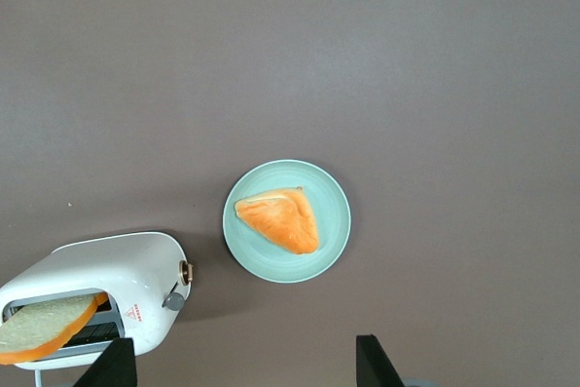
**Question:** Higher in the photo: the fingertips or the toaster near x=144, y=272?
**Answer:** the toaster near x=144, y=272

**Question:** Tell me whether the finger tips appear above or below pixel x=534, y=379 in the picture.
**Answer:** above

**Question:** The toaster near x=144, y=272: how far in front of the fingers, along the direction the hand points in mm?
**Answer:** 316

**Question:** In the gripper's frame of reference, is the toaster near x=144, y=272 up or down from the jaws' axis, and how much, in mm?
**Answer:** 75 down

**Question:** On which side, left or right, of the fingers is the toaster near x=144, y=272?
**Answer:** left

